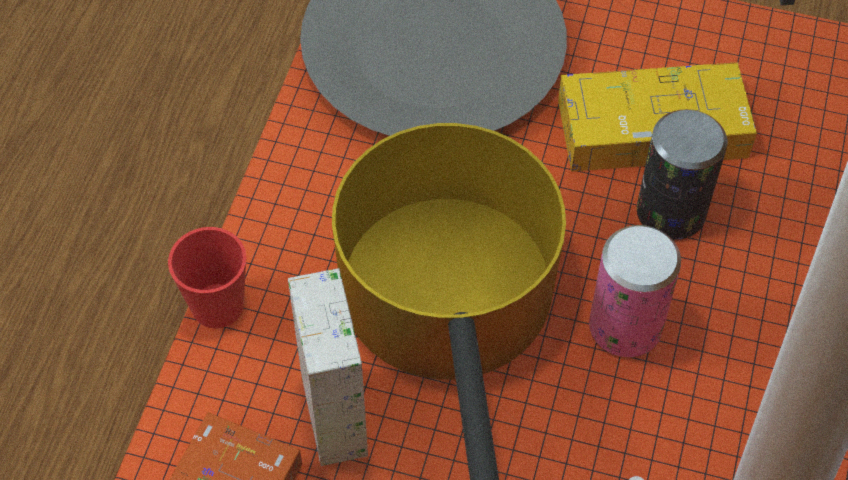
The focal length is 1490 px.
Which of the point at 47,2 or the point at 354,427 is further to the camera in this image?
the point at 47,2

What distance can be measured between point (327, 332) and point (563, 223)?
0.24 m

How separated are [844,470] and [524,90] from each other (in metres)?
0.48

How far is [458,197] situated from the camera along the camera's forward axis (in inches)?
55.49

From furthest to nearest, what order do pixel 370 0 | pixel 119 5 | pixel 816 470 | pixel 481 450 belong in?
pixel 119 5, pixel 370 0, pixel 481 450, pixel 816 470

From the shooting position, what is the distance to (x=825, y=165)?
4.726ft

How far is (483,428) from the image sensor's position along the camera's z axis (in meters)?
1.14

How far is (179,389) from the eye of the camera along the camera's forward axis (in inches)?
51.45

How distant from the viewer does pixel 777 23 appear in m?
1.54

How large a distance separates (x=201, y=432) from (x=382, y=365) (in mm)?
173

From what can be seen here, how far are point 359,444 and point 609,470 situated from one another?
0.704 feet

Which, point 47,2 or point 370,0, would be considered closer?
point 370,0

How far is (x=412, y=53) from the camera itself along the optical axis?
151.0 cm

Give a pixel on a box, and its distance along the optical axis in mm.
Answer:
[636, 102], 1429 mm

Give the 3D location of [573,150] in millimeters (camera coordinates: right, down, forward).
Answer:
(142, -85, 1410)

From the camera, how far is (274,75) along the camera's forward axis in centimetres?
244.9

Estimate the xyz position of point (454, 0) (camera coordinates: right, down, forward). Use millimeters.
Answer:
(32, -250, 1549)

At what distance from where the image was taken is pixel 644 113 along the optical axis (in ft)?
4.66

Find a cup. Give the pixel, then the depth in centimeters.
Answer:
(208, 270), 134.4 centimeters
